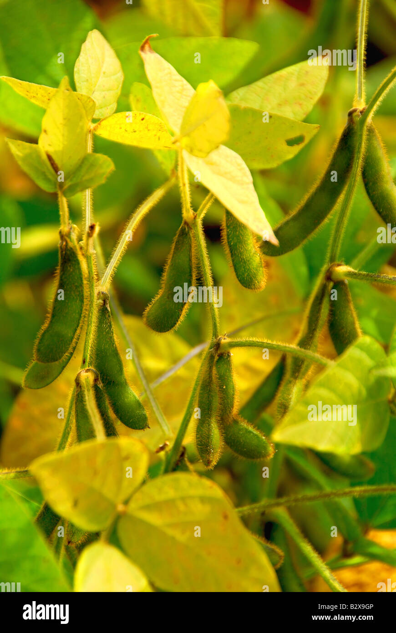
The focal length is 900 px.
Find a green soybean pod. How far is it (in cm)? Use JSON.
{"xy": [318, 195], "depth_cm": 28.5}
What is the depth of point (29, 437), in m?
0.385
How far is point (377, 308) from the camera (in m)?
0.367
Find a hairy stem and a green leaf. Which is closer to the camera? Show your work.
Hairy stem: pixel (131, 228), depth ≈ 27.2 cm
Green leaf: pixel (191, 538), depth ≈ 23.2 cm
Comparison: 23.2 < 27.2
Answer: green leaf
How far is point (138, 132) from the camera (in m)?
0.263
